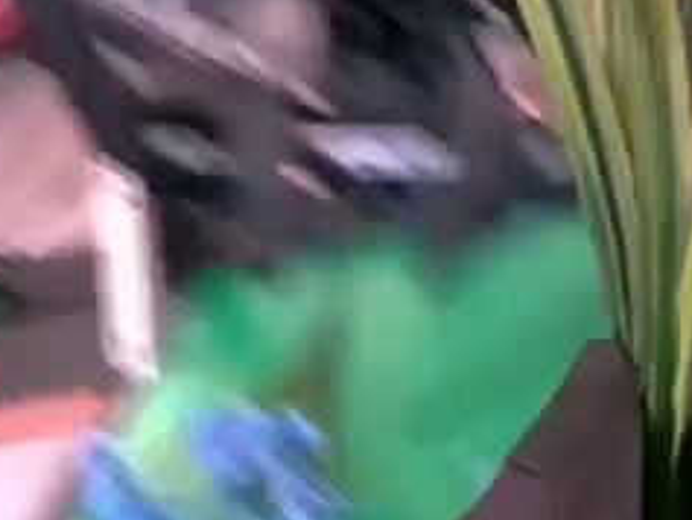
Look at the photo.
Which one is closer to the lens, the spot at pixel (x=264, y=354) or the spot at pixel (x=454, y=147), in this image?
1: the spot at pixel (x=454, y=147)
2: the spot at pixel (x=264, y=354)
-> 1
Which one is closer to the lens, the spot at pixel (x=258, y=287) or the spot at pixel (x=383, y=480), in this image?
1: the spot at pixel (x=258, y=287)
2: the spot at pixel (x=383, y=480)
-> 2
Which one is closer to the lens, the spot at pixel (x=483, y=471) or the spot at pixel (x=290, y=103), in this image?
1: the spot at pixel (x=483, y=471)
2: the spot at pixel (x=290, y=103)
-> 2
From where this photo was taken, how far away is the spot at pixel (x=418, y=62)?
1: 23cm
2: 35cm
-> 2
